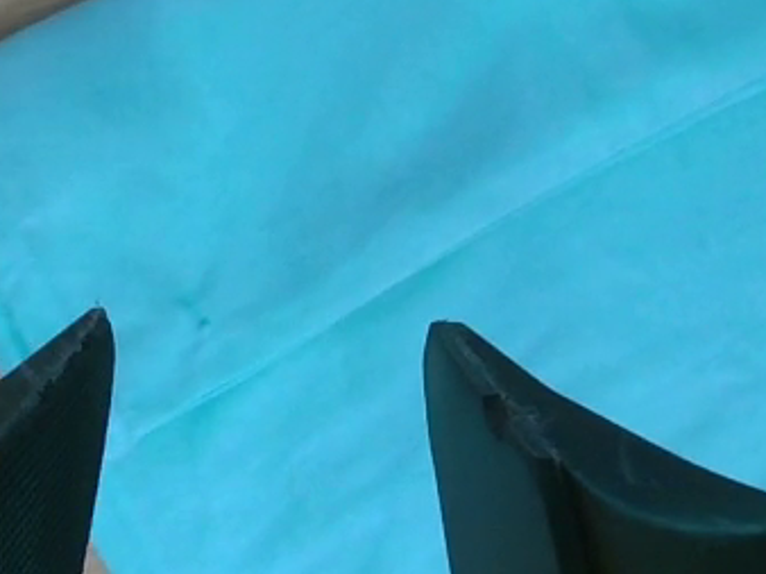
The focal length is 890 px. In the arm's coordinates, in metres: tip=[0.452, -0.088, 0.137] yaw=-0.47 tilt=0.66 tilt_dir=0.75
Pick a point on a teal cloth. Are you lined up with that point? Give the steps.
Teal cloth: at (633, 89)
Going straight down, the gripper lands at: (169, 175)
Offset right in the image: about 0.156 m
Offset up in the image: about 0.021 m
Image right, in the arm's axes = (cos(yaw), sin(yaw)) = (cos(-0.47), sin(-0.47)) = (0.892, -0.453)
Image up, in the arm's axes = (-sin(yaw), cos(yaw)) = (0.453, 0.892)
Move = offset right * image right + offset up * image up = 0.156 * (0.892, -0.453) + 0.021 * (0.453, 0.892) = (0.149, -0.052) m
Target = tip + move = (0.452, -0.088) + (0.149, -0.052) = (0.601, -0.140) m
Distance to move = sqrt(0.149^2 + (-0.052)^2) = 0.158 m
Lined up (within 0.02 m)? 0.158 >= 0.02, so no
